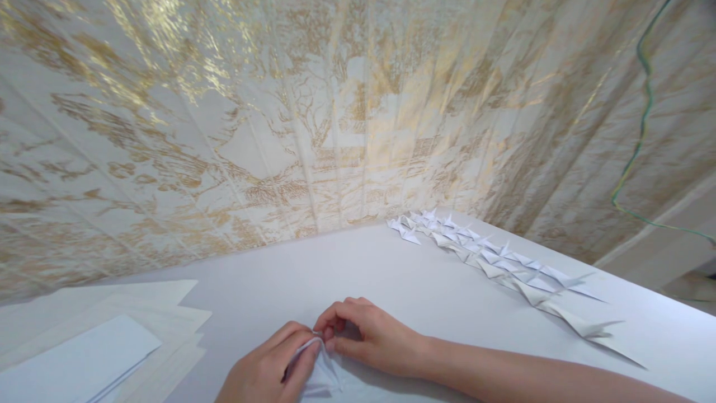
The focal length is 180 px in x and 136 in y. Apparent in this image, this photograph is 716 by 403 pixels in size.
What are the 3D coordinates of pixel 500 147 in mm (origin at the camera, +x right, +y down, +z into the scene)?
(476, -252, 586)

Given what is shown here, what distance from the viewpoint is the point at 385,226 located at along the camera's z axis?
521 millimetres

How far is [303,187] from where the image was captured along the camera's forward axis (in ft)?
1.212

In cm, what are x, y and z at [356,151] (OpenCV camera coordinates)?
(-0.3, -14.6, 36.4)

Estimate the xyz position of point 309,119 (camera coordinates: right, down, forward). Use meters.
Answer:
(-0.080, -0.189, 0.295)

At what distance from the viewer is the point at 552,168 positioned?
2.435 ft

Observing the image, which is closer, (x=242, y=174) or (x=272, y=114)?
(x=272, y=114)

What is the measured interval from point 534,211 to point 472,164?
21.66 inches

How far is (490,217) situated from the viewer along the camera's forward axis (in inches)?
33.61

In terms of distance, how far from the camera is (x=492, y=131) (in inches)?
21.77

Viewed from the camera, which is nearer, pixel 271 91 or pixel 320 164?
pixel 271 91

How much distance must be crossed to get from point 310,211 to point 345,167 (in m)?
0.163

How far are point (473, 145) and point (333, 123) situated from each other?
479 mm

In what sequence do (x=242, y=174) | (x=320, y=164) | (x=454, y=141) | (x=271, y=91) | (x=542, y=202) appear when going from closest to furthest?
(x=271, y=91), (x=242, y=174), (x=320, y=164), (x=454, y=141), (x=542, y=202)

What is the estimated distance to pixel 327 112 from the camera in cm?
29.9

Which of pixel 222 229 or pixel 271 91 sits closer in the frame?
pixel 271 91

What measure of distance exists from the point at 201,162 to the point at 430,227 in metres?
0.559

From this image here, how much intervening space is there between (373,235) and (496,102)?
1.966 feet

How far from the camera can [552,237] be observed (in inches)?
32.36

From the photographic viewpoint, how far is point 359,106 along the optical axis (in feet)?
1.033

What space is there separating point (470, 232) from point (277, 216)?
1.669 feet

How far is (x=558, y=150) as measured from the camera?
704mm

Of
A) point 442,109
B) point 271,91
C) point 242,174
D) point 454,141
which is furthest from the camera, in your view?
point 454,141
